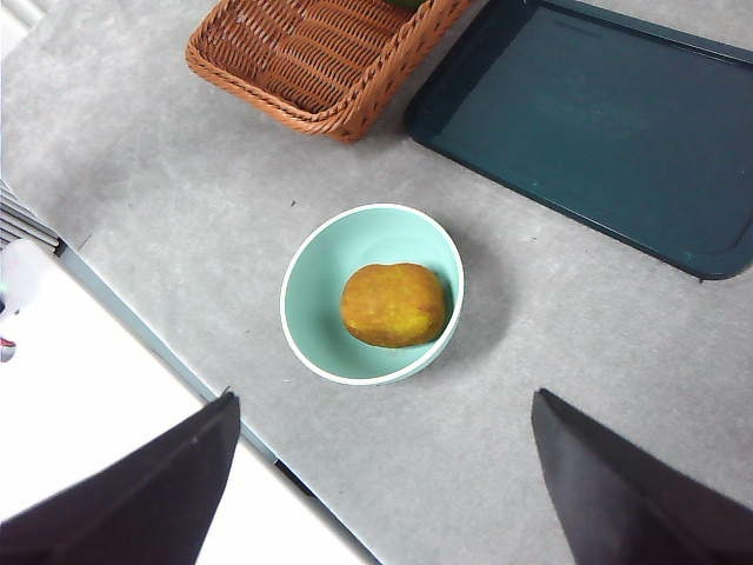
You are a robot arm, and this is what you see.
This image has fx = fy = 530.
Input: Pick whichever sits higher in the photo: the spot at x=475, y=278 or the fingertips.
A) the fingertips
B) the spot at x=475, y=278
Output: B
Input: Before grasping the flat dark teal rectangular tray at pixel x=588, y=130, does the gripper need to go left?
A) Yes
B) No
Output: B
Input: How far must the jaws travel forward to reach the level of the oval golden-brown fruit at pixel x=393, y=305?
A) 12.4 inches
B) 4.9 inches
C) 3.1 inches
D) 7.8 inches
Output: D
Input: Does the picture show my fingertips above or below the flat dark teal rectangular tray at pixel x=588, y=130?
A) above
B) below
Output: B
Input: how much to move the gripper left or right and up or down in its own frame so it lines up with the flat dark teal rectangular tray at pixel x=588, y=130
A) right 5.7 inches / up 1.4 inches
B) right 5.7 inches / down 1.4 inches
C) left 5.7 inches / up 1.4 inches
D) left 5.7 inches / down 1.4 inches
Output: A
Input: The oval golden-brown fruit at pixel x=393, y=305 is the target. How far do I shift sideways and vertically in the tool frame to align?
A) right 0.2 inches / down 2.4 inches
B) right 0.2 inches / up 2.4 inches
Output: A
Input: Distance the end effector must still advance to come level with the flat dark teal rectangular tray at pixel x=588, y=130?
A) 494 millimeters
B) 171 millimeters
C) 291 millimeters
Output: C
